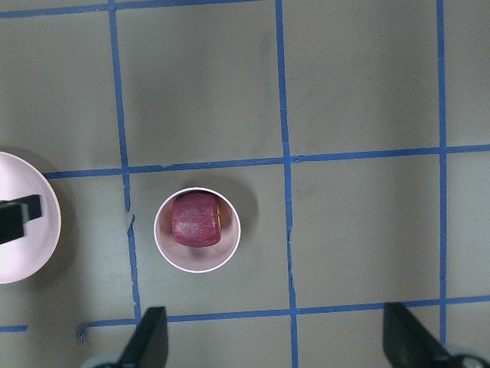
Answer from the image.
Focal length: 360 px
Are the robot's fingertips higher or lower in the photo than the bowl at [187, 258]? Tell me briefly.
In the photo, the robot's fingertips appear lower than the bowl at [187, 258].

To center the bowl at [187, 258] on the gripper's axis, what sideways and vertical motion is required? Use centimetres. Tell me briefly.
You'd move 10.0 centimetres left and 8.5 centimetres down.

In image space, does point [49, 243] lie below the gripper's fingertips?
No.

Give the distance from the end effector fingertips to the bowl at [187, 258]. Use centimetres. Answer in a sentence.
Measured from the fingertips, the bowl at [187, 258] is 37.0 centimetres away.

